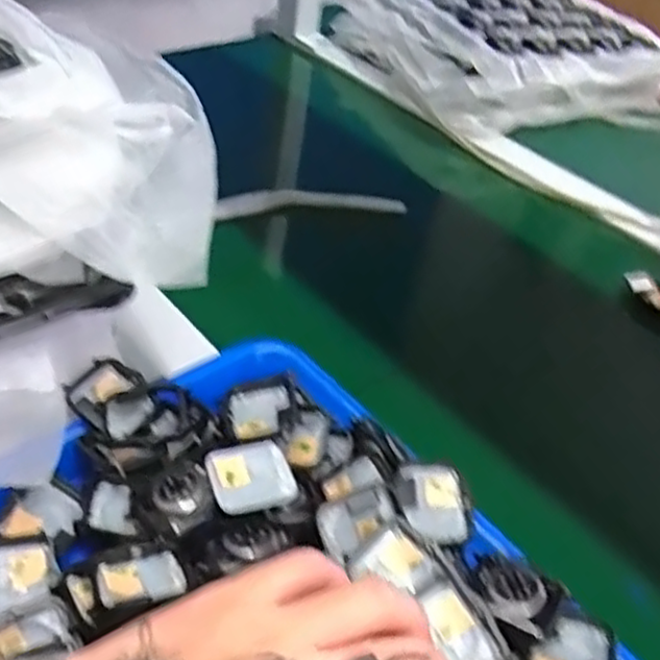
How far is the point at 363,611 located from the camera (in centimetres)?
24.5

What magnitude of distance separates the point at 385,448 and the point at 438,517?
1.75 inches

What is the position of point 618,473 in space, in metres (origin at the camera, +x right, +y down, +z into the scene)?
(0.398, 0.197, 1.047)

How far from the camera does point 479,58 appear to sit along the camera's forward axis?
73.5 cm

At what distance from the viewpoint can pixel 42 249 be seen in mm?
314

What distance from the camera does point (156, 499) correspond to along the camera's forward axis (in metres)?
0.35

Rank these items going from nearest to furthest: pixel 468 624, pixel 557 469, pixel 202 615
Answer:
pixel 202 615 < pixel 468 624 < pixel 557 469

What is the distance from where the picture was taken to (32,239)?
1.007 ft

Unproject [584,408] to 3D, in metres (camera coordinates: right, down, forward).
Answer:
(0.329, 0.100, 0.978)

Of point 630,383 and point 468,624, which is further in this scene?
point 630,383

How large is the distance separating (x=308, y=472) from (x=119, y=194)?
168mm

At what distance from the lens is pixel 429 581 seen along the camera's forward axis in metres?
0.33

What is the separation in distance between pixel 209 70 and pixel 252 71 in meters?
0.06

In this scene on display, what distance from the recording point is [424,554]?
0.34 m

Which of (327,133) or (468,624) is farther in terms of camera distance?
(327,133)

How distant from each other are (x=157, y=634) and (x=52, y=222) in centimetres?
17.3

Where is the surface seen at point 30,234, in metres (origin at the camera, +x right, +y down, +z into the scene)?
(-0.126, -0.040, 0.306)

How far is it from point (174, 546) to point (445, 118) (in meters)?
0.55

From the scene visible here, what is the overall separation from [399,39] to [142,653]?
697mm

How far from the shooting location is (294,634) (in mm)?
237

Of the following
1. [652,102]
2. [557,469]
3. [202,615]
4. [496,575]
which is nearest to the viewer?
[202,615]

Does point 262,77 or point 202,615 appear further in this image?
point 262,77

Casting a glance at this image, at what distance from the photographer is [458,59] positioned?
2.404ft
